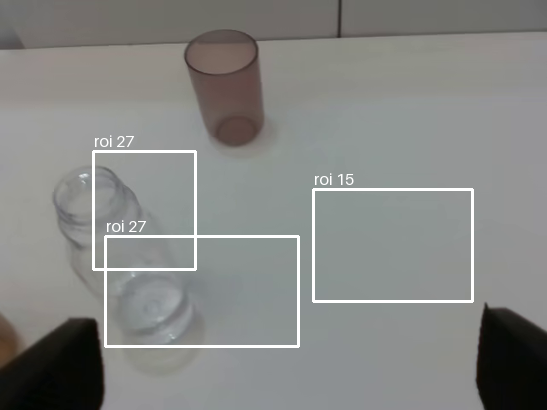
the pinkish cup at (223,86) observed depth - 50 centimeters.
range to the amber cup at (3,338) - 41 centimeters.
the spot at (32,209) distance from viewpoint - 52 centimeters.
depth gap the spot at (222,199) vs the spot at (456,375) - 12 centimeters.
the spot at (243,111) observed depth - 53 centimeters.
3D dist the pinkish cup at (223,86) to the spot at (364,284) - 23 centimeters.
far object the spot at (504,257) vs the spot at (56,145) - The spot at (56,145).
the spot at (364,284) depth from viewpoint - 44 centimeters.
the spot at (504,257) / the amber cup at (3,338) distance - 42 centimeters.
